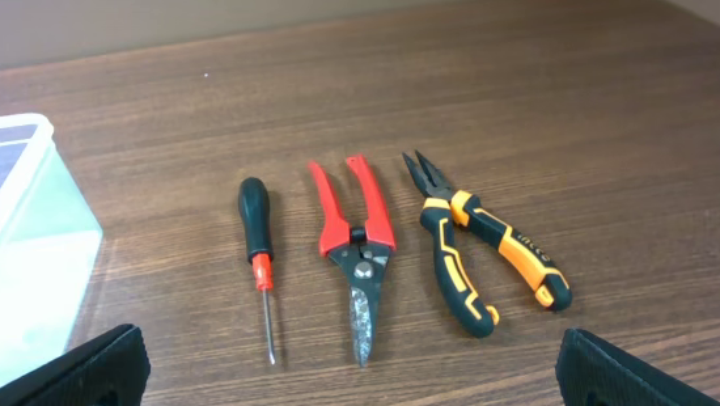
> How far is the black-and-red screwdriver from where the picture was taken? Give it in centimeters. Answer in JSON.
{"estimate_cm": 27.2}
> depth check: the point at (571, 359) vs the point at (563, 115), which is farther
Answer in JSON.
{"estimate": "point at (563, 115)"}
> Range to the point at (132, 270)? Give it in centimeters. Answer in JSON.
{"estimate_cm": 28.9}
